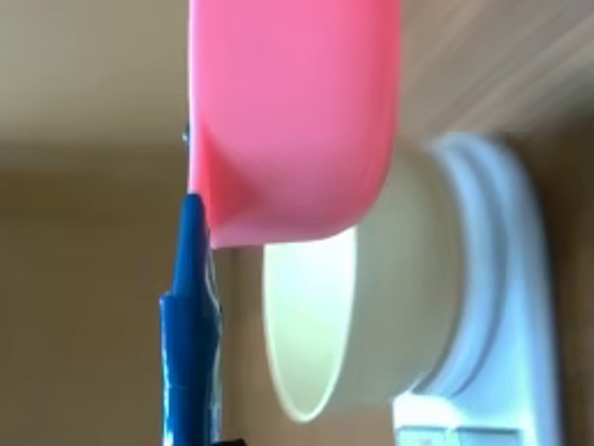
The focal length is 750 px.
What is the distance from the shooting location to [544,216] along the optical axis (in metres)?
0.379

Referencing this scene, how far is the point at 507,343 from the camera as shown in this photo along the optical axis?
1.173 feet

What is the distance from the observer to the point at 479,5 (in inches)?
17.74

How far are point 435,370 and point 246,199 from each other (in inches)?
10.82

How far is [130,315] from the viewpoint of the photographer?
1.132m

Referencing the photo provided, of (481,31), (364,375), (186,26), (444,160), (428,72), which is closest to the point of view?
(364,375)

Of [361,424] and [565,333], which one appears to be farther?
[361,424]

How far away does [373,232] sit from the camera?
13.23 inches

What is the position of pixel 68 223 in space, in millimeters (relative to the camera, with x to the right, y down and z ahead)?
(-358, 0, 1140)

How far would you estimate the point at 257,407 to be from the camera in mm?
982

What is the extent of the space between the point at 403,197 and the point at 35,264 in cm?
89.0

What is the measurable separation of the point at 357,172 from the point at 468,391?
0.944ft

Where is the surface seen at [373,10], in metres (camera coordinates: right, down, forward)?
(0.012, -0.035, 0.127)

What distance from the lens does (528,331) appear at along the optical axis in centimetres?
35.1

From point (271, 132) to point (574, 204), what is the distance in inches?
10.43

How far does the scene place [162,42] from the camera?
84.4 cm

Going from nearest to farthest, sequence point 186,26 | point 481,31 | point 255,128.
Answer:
1. point 255,128
2. point 481,31
3. point 186,26

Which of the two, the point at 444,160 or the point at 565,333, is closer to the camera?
the point at 565,333

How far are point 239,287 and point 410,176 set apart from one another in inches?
31.39

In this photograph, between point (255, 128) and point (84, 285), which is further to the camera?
point (84, 285)

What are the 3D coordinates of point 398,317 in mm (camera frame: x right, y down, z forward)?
(45, 43, 346)

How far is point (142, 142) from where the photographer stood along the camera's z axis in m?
1.100

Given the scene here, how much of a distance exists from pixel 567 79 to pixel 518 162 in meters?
0.051
